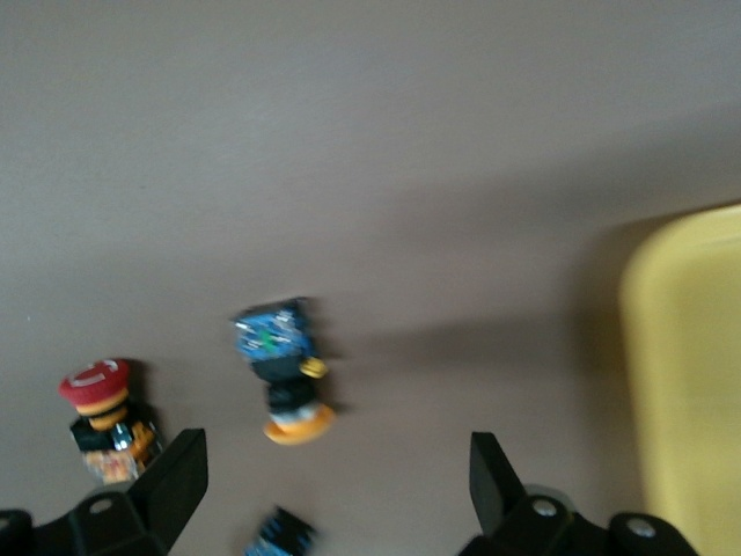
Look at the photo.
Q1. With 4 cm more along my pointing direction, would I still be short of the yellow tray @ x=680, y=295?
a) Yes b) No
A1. a

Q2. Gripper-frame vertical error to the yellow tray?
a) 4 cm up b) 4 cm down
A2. a

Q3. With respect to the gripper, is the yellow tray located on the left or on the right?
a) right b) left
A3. a

